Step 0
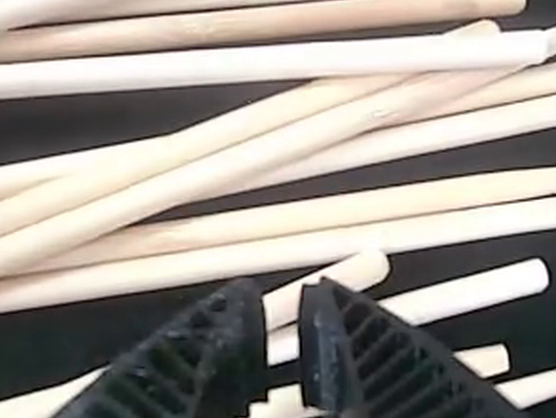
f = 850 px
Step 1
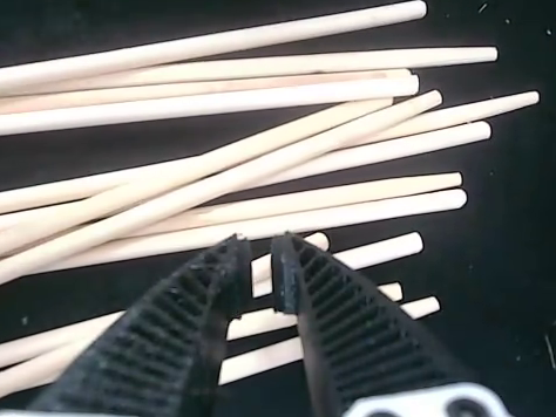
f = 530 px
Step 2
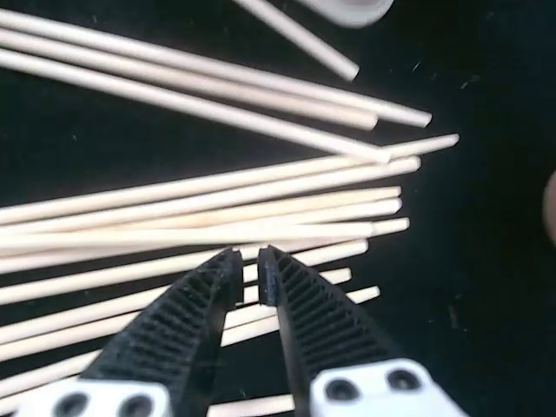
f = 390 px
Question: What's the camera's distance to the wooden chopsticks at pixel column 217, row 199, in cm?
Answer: 15.9

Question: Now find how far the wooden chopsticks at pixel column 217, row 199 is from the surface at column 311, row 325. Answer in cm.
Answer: 7.9

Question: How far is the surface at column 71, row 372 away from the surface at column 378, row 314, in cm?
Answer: 12.2

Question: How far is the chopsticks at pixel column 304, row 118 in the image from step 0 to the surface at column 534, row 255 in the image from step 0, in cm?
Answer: 5.0

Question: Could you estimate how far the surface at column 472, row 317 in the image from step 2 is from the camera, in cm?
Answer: 16.4

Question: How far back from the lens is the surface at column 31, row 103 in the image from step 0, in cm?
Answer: 16.0

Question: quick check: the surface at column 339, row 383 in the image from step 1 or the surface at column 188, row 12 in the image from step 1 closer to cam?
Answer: surface at column 339, row 383 in the image from step 1

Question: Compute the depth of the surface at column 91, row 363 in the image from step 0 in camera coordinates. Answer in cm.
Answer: 15.6

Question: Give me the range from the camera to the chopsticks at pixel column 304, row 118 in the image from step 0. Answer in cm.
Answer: 15.8

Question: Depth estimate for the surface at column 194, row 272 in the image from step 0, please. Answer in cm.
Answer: 15.5

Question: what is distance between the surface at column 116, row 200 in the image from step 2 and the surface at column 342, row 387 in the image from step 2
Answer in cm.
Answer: 11.8

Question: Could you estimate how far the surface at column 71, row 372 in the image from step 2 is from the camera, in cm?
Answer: 15.0

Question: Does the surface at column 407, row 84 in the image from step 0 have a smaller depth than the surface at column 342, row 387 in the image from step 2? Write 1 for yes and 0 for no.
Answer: 0

